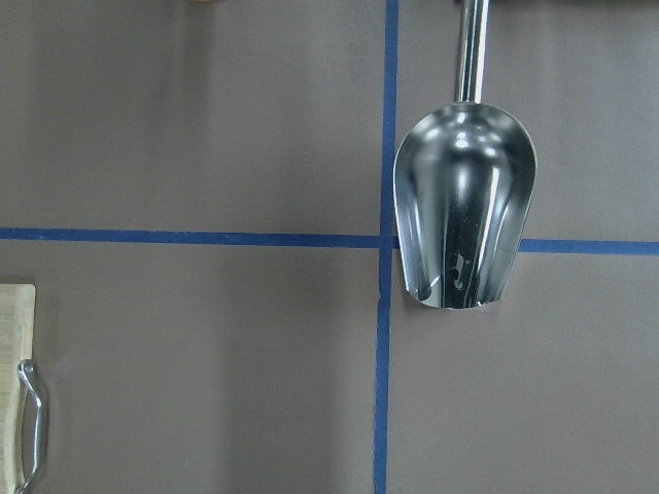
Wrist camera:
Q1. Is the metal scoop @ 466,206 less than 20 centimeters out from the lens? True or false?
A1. false

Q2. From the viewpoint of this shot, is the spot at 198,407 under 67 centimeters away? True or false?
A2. true

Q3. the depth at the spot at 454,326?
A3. 36.4 centimeters

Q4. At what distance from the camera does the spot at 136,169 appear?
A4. 39.7 centimeters

